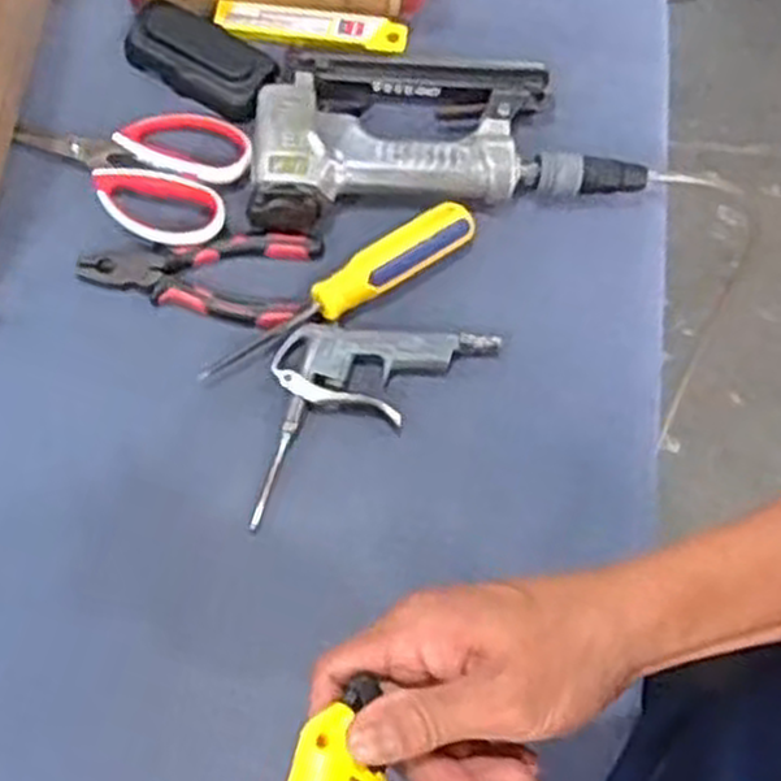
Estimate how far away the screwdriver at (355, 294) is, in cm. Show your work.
Opposite edges: (205, 376), (474, 215)
Physical span across the view ~ 19.9 cm
Span in pixels = sqrt((474 - 205)**2 + (376 - 215)**2) = 313 px
Focal length ~ 1020 px
Depth = focal length * physical span / span in pixels = 1020 * 19.9 / 313 = 64.8 cm
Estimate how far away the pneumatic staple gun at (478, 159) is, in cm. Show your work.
Opposite edges: (249, 169), (649, 171)
Physical span across the view ~ 26.5 cm
Span in pixels = sqrt((649 - 249)**2 + (171 - 169)**2) = 400 px
Depth = focal length * physical span / span in pixels = 1020 * 26.5 / 400 = 67.6 cm
